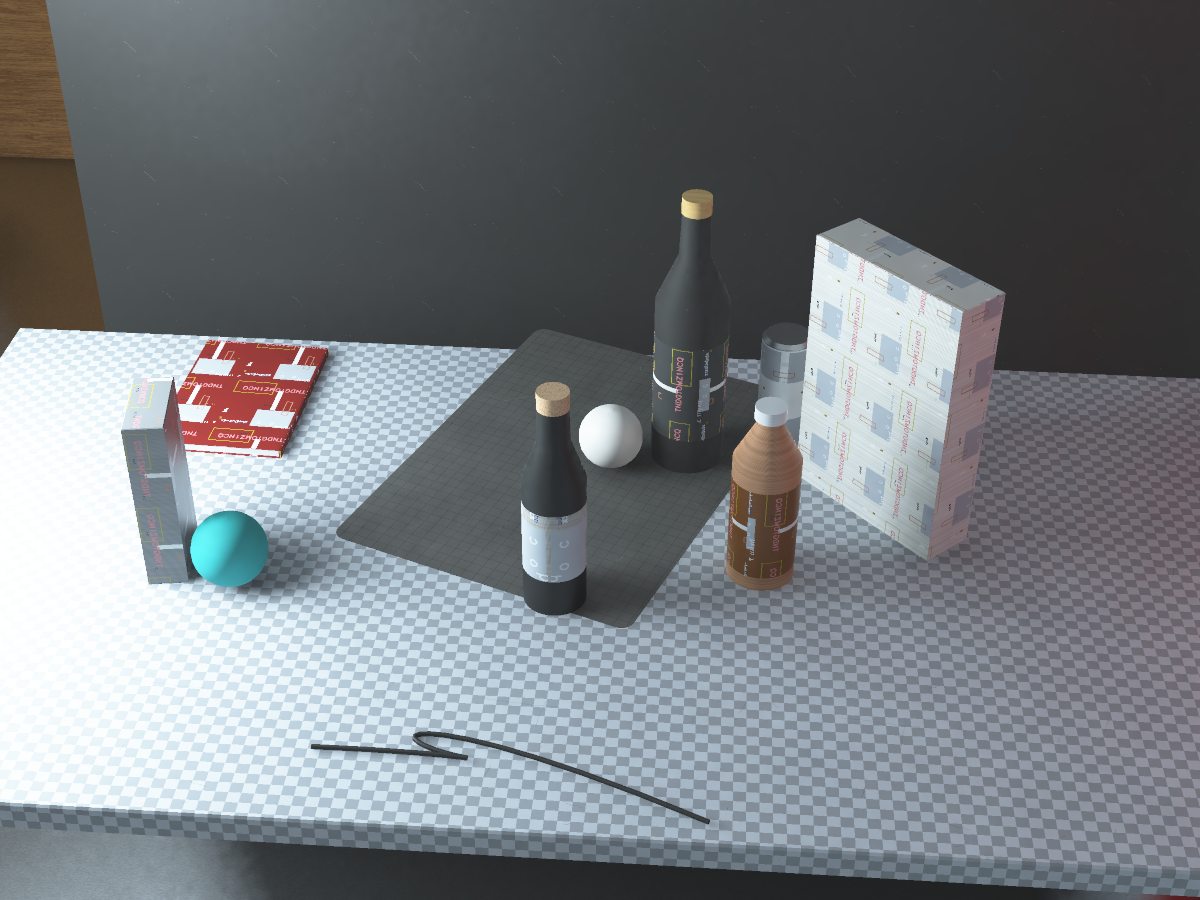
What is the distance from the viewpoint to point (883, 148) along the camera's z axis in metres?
2.15

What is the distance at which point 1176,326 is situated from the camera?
7.439 ft

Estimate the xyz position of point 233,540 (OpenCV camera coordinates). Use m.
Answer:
(-0.340, 0.084, 1.628)

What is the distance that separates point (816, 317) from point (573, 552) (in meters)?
0.34

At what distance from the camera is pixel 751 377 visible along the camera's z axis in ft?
6.50

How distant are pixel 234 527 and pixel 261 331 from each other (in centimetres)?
78.1

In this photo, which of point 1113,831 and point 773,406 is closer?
point 1113,831

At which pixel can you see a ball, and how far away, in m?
[610,436], 1.790 m

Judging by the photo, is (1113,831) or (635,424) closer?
(1113,831)

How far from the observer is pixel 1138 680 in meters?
1.57

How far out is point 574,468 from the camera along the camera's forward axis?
1.56 metres

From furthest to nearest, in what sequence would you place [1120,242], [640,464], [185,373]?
[1120,242] → [185,373] → [640,464]

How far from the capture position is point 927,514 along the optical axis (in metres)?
1.68

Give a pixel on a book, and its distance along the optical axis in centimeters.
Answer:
(247, 396), 192.3 centimeters

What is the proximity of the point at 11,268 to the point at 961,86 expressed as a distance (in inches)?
86.41

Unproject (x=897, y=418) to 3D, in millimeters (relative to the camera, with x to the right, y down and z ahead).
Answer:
(283, -30, 1669)

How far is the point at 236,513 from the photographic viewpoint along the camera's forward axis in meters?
1.65

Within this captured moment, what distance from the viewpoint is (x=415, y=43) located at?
211.9cm

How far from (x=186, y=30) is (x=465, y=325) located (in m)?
0.52
